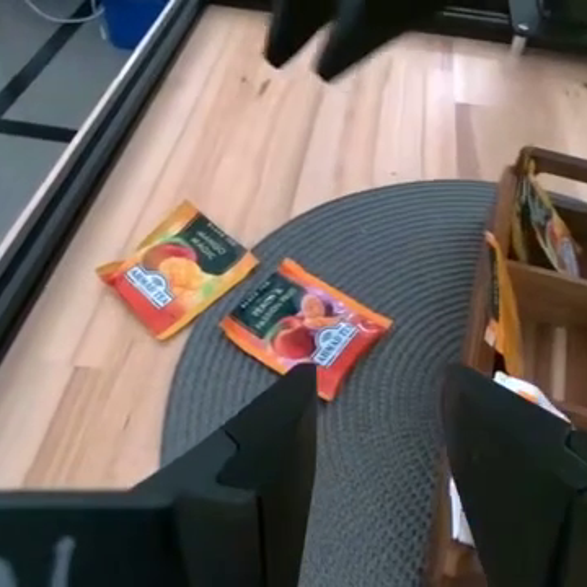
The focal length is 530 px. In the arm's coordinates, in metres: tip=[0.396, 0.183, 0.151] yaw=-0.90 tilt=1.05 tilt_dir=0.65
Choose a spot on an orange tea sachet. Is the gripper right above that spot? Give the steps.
Orange tea sachet: pixel (294, 323)
Going straight down, the gripper lands at: (347, 573)
Offset right in the picture ≈ -0.029 m
Offset up in the picture ≈ 0.125 m
Picture right, in the arm's axes = (cos(yaw), sin(yaw)) = (cos(-0.90), sin(-0.90)) = (0.622, -0.783)
Picture up, in the arm's axes = (-sin(yaw), cos(yaw)) = (0.783, 0.622)
Move = offset right × picture right + offset up × picture up = -0.029 × (0.622, -0.783) + 0.125 × (0.783, 0.622) = (0.080, 0.100) m
New position = tip + move = (0.396, 0.183) + (0.080, 0.100) = (0.476, 0.283) m
Distance to move = √(0.080² + 0.100²) = 0.128 m
Lined up (within 0.02 m)? 0.128 ≥ 0.02, so no
